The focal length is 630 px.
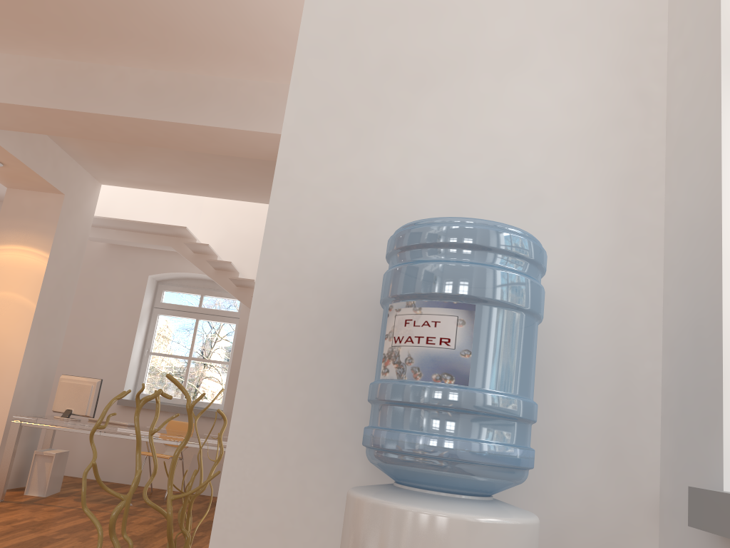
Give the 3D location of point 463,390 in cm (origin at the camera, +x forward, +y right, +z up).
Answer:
(125, 19, -23)

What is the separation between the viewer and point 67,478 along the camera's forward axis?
7.58 m

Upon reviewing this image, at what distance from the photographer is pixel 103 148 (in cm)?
633

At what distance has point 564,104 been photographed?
188cm

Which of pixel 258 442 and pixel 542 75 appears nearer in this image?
pixel 258 442

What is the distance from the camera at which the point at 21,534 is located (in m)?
4.47

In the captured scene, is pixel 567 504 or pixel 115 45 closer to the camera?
pixel 567 504

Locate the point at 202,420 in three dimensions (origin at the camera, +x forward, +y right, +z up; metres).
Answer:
(7.94, -2.04, -1.84)

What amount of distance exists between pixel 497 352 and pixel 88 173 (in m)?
6.82

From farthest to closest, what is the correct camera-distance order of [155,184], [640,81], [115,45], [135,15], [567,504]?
[155,184] > [115,45] > [135,15] > [640,81] > [567,504]

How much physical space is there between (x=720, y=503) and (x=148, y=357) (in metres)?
8.12

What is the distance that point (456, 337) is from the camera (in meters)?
1.28

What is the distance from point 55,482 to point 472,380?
6.35 metres

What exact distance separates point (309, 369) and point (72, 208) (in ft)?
19.7

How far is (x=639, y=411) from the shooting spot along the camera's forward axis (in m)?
1.66

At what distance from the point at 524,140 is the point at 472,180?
0.66 ft

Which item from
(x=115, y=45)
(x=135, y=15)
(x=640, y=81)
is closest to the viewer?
(x=640, y=81)

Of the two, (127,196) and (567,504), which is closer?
(567,504)

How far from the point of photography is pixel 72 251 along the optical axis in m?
6.93

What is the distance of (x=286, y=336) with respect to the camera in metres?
1.72

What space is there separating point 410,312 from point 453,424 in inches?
9.8

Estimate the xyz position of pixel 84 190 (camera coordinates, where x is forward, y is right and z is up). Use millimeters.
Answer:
(7030, -3119, 923)

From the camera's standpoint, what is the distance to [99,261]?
8.45 metres
